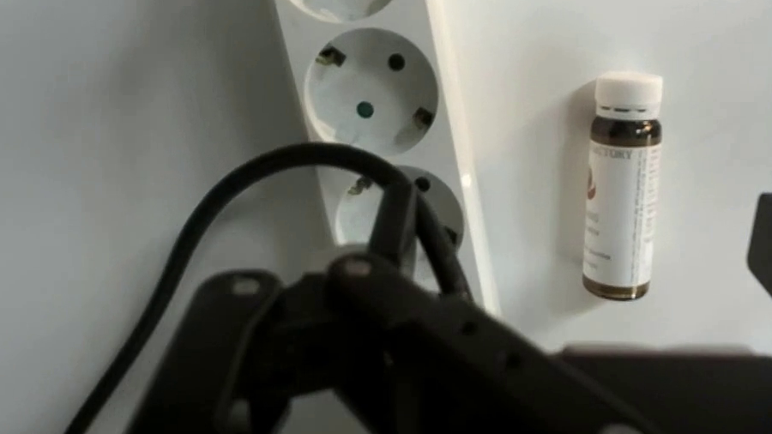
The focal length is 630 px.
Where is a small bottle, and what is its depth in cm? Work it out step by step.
Position in the image: (622, 205)
Endpoints: (615, 300), (629, 72)
Apparent size = sqrt((629 - 615)^2 + (300 - 72)^2) = 228 px
Real size: about 8.0 cm
Depth = focal length * real size / apparent size = 630 * 8.0 / 228 = 22.1 cm
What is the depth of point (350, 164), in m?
0.174
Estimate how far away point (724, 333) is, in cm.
24.4
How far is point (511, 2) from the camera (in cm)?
21.9
